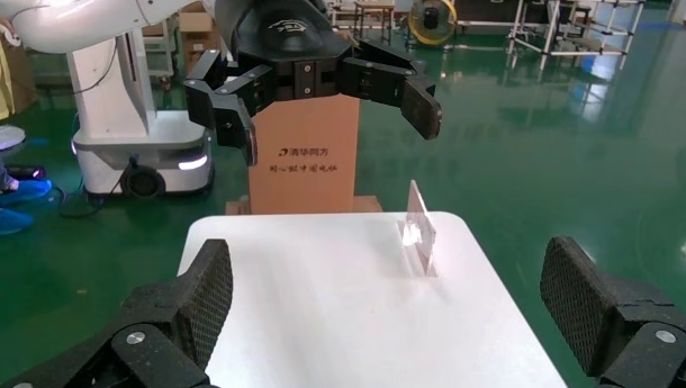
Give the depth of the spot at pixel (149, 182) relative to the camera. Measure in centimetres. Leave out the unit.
241.5
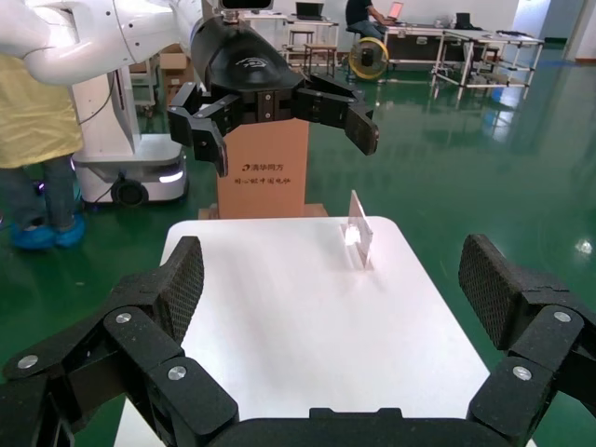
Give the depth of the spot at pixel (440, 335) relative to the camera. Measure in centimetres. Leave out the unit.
68.4
